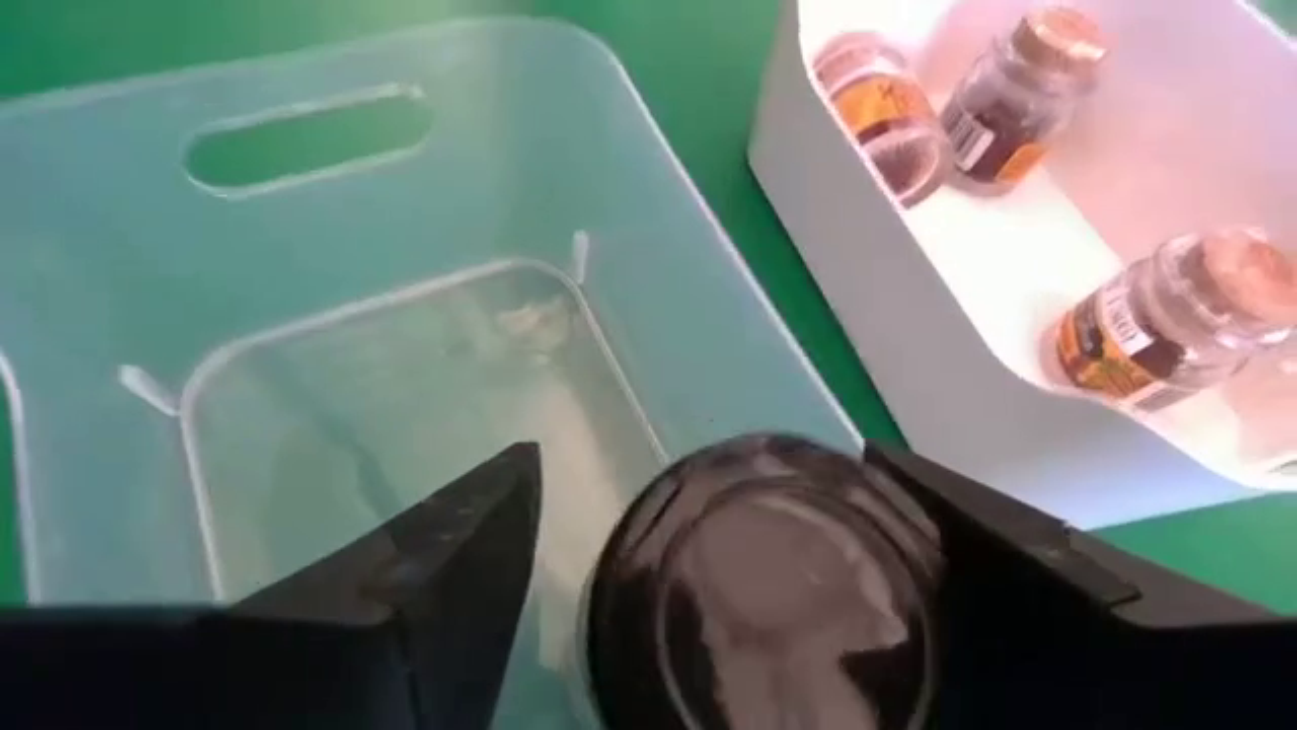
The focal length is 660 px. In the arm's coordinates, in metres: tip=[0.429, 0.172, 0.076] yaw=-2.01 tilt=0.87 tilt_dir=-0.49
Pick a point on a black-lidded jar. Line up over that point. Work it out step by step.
Black-lidded jar: at (767, 589)
Going straight down, the gripper lands at: (666, 570)
Error right in the image ≈ 0.001 m
Error up in the image ≈ -0.024 m
Image right, in the arm's axes = (cos(yaw), sin(yaw)) = (cos(-2.01), sin(-2.01)) = (-0.425, -0.905)
Image up, in the arm's axes = (-sin(yaw), cos(yaw)) = (0.905, -0.425)
Move = error right * image right + error up * image up = 0.001 * (-0.425, -0.905) + (-0.024) * (0.905, -0.425) = (-0.022, 0.009) m
New position = tip + move = (0.429, 0.172) + (-0.022, 0.009) = (0.407, 0.181) m
Distance to move = sqrt((-0.022)^2 + 0.009^2) = 0.024 m
Lined up before moving (within 0.02 m)? 0.024 >= 0.02, so no
